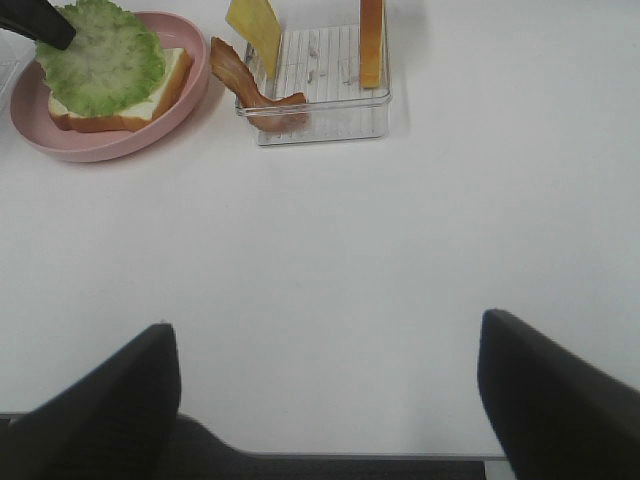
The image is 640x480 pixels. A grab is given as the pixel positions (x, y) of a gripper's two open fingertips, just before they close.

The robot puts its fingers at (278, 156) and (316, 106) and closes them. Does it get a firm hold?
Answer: Yes

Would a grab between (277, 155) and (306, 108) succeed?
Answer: Yes

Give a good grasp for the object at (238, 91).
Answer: [[280, 152], [300, 100]]

